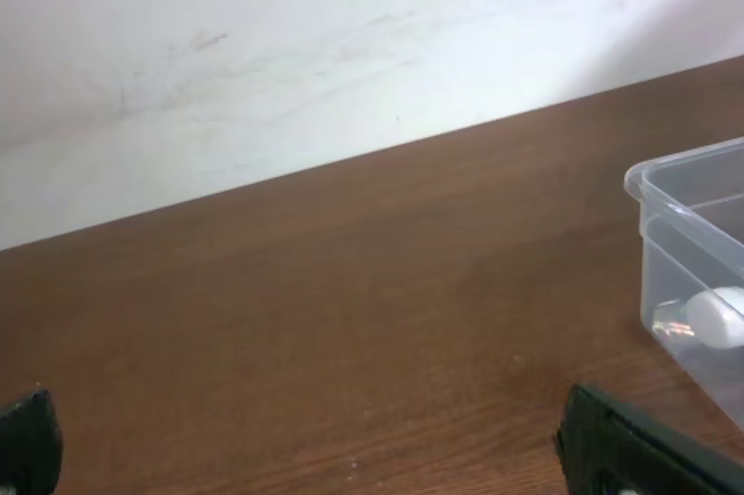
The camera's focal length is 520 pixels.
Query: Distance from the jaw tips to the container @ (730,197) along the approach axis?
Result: 0.191 meters.
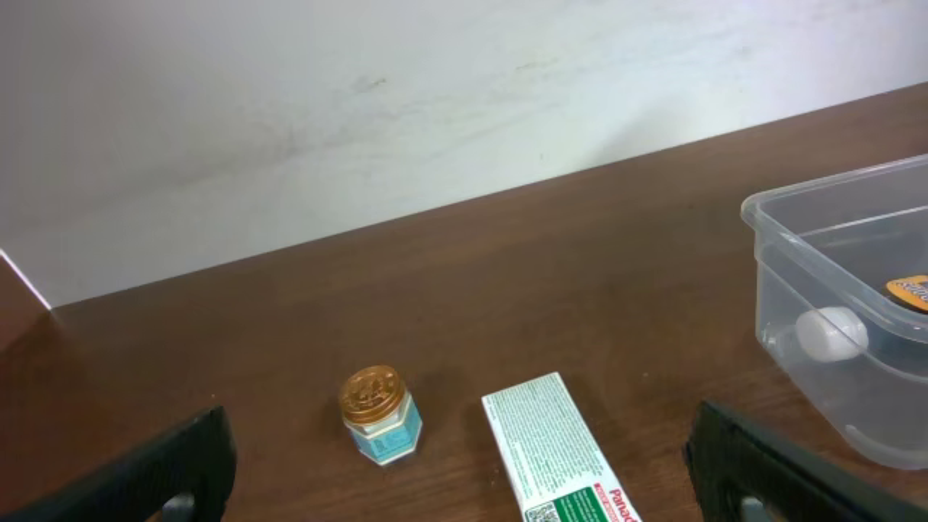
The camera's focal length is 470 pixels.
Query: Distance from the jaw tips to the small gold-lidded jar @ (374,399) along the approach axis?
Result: 0.144 meters.
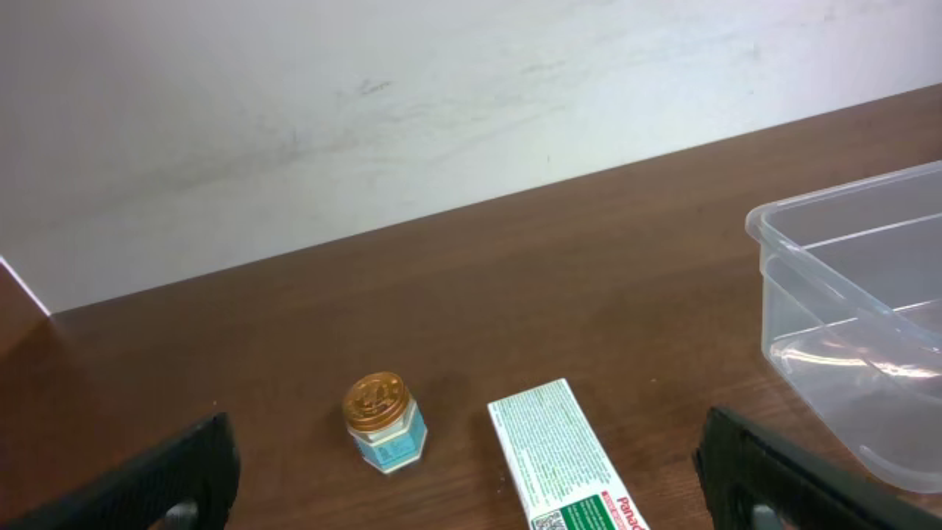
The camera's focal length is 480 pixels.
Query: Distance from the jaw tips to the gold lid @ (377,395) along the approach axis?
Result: 0.153 meters.
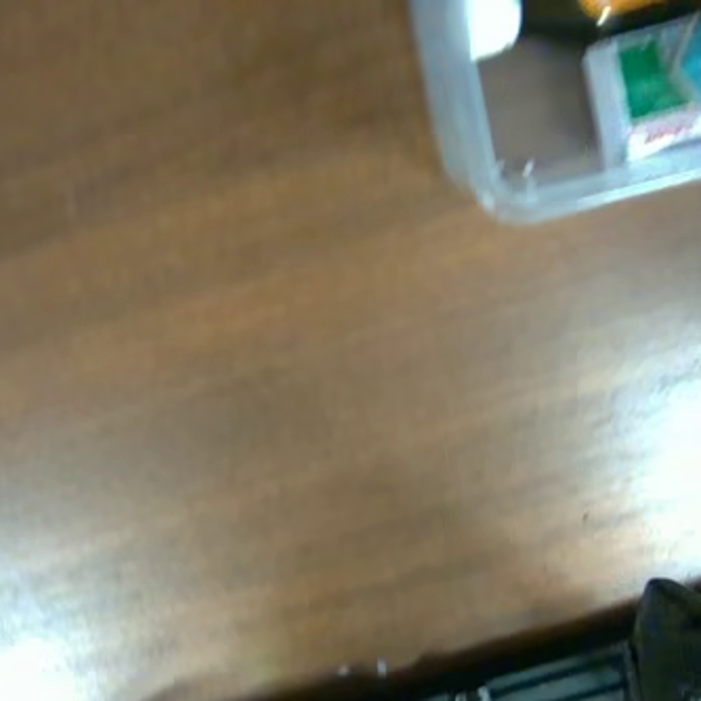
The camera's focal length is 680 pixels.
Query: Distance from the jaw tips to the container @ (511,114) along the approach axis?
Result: 0.287 meters.
